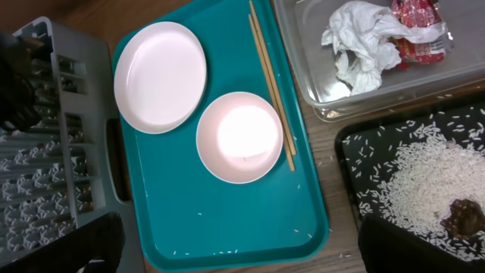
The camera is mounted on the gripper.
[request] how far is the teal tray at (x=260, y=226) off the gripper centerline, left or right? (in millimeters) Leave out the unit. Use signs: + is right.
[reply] 27
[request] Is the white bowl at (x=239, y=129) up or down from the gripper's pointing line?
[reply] down
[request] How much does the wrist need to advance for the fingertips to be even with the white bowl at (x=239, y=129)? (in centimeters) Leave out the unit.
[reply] 26.5
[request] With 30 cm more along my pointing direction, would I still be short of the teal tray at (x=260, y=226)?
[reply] No
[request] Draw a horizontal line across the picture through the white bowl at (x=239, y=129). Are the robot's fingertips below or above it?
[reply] Below
